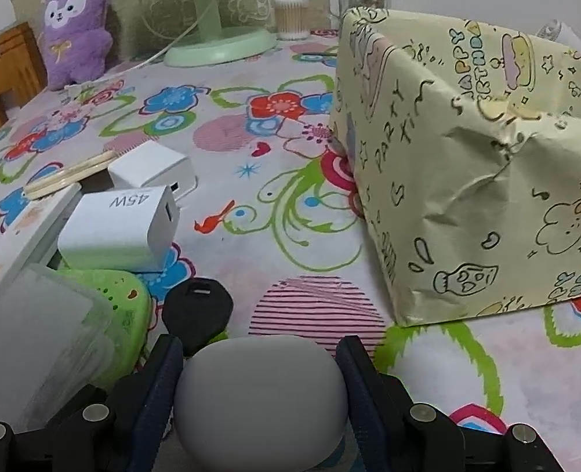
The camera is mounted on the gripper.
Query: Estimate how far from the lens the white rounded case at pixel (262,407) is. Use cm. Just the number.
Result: 9.1
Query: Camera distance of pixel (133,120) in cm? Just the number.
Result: 31.7
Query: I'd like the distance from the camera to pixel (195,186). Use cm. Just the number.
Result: 22.3
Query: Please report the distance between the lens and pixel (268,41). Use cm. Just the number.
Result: 46.6
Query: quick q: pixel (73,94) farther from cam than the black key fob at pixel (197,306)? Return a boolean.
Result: True
